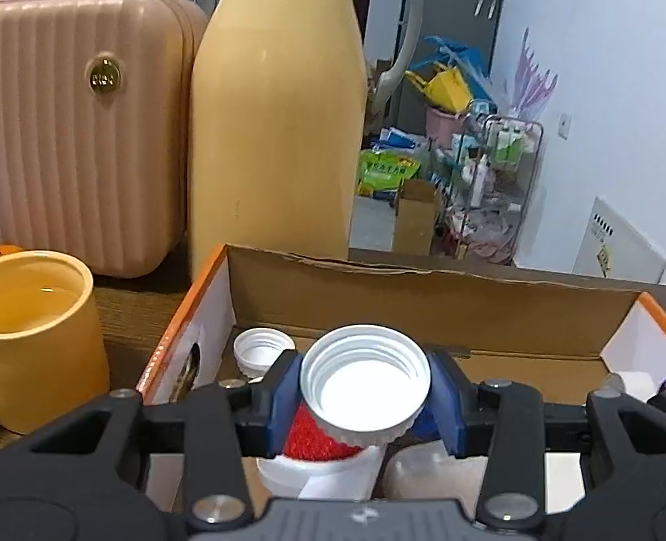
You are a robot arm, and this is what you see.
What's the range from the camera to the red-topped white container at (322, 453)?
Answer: 201 millimeters
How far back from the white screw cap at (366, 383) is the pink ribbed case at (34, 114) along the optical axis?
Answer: 175 millimeters
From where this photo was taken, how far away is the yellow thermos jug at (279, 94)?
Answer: 327 millimeters
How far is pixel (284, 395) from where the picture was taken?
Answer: 120 millimeters
